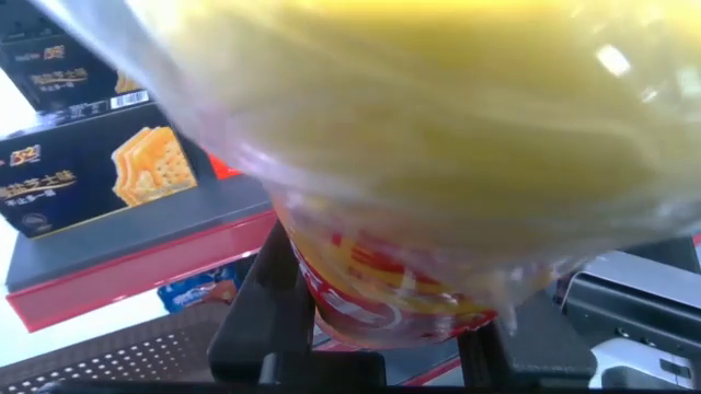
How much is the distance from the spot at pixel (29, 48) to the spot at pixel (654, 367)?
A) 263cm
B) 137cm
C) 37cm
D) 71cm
D

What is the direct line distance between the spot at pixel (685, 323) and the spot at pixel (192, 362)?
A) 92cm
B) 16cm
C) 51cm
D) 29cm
C

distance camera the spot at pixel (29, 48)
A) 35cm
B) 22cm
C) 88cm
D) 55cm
A

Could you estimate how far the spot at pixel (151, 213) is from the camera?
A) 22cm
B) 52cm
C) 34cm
C

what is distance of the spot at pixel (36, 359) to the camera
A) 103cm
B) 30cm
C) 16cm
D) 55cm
B

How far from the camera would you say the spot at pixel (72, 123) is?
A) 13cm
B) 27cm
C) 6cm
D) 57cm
B

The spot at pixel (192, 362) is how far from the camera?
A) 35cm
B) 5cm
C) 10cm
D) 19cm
A

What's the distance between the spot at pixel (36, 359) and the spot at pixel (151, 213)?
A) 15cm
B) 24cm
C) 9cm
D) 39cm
A

